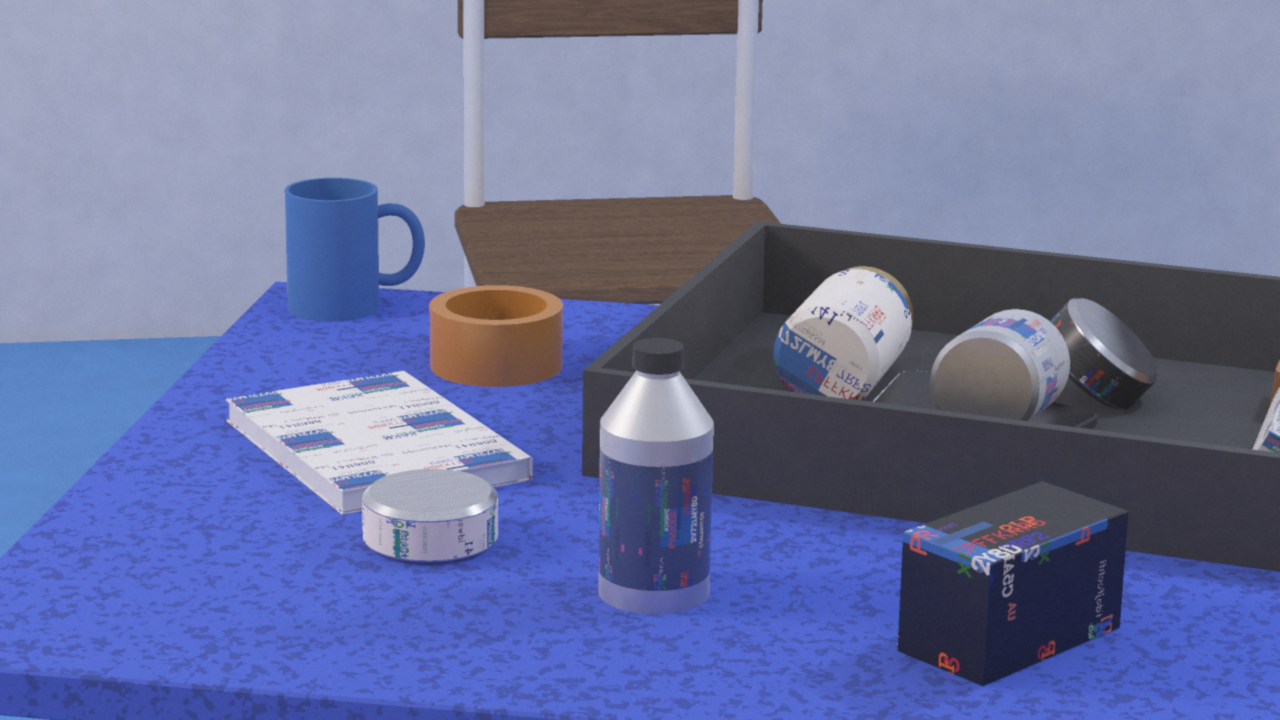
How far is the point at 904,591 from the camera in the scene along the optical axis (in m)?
1.632

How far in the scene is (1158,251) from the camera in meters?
5.084

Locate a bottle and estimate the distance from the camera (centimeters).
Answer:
[655,488], 166.7 centimeters

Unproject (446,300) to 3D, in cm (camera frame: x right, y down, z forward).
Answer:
(-14.5, -4.5, 212.5)

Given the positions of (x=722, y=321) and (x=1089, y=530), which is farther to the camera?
(x=722, y=321)

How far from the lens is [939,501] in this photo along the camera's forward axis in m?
1.832

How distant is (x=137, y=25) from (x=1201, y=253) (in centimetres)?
191.8

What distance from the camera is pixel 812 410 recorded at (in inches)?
72.54

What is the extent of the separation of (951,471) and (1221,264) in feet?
11.169

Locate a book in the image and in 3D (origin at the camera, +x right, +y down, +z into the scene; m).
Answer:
(371, 435), at (-0.183, 0.051, 1.933)

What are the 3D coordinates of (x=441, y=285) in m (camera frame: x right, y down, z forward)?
(-0.342, -0.128, 4.891)

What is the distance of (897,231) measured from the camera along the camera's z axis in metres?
4.993

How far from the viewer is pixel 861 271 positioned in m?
2.092

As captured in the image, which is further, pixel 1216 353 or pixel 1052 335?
pixel 1216 353

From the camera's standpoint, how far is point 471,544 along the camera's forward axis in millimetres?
1762

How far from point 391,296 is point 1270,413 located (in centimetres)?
74.2

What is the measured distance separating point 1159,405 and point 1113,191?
9.936 feet

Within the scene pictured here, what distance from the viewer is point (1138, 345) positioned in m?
2.063

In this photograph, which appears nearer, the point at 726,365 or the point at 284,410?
the point at 284,410
